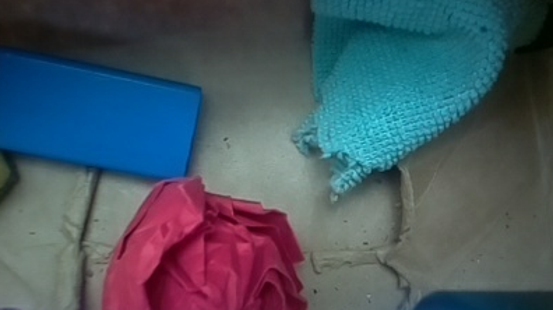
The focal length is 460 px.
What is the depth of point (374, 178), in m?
0.15
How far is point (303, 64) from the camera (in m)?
0.15
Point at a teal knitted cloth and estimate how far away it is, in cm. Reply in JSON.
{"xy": [412, 45], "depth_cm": 12.6}
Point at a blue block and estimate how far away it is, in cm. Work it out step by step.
Position in the image: (92, 113)
Edge pixels: (80, 165), (99, 66)
Span in pixels = sqrt((99 - 80)^2 + (165 - 66)^2) = 101 px
Physical span ≈ 2.9 cm
Distance = focal length * physical span / span in pixels = 460 * 2.9 / 101 = 13.2 cm
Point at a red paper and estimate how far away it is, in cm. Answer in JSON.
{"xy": [201, 275], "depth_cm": 10.2}
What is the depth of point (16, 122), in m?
0.13
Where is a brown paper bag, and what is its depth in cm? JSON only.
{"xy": [509, 171], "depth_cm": 14.5}
